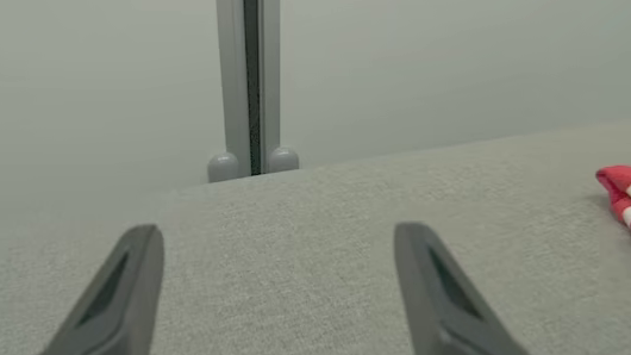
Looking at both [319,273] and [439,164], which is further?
[439,164]

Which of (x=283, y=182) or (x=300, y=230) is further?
(x=283, y=182)

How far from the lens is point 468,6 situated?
73.2cm

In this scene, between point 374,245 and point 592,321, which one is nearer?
point 592,321

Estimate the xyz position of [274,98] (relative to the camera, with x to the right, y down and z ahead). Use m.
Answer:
(-0.049, -0.095, 0.705)

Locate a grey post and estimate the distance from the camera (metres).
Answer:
(231, 14), 0.652 metres

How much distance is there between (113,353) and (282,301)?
0.188 meters

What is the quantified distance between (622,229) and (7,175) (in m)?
0.605

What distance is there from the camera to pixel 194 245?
0.309 m

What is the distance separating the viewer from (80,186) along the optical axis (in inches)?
26.50

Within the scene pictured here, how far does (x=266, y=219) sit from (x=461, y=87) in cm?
51.8

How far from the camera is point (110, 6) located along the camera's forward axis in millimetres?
602

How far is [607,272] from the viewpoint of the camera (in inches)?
11.03

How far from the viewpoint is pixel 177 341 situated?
236 mm

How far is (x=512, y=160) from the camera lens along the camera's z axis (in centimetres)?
41.5

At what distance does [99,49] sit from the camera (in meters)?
0.617

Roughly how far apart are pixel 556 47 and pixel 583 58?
0.184 ft

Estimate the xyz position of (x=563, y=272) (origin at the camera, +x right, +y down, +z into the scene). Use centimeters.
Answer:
(11.9, 4.6, 28.1)
